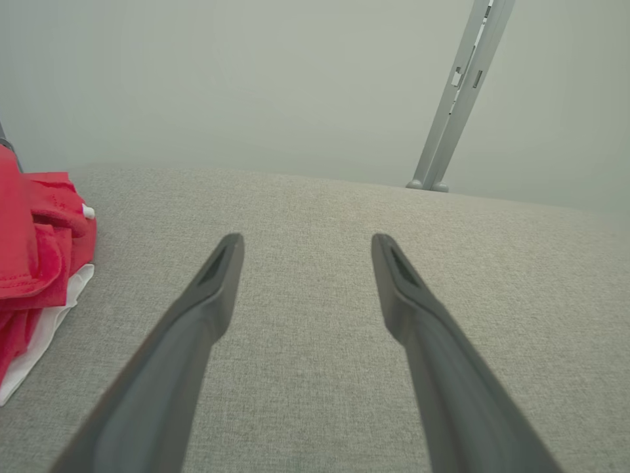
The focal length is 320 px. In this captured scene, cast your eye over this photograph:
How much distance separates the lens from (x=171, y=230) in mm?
303

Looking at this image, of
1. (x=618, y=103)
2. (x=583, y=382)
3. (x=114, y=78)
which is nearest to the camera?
(x=583, y=382)

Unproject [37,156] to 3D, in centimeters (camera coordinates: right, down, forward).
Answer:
(-66.0, -19.0, 70.6)

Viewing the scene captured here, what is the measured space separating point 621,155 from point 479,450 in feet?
3.474

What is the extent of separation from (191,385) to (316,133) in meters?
0.704

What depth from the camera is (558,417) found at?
8.49 inches

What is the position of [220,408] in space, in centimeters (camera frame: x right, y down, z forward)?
(-5.6, 10.2, 18.8)

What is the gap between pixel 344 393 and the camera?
0.206 meters

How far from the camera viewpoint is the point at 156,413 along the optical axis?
0.057m

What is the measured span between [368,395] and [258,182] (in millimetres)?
291

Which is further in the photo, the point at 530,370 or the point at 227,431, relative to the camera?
the point at 530,370

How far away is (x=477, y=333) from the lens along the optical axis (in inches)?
10.18

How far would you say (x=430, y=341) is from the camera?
0.071 m

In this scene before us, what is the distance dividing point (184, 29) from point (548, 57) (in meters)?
0.733

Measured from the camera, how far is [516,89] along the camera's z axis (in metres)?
0.689

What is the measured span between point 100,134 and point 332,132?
526 millimetres

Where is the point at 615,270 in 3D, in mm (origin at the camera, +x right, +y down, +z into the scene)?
(334, 38, 363)

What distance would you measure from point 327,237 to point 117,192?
0.244 m

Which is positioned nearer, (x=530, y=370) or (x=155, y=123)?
(x=530, y=370)

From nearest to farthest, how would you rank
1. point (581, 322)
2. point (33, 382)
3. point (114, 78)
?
point (33, 382)
point (581, 322)
point (114, 78)

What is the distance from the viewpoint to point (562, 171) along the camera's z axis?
810 millimetres

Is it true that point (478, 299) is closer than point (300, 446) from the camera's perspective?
No

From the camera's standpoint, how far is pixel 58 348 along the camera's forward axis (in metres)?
0.197
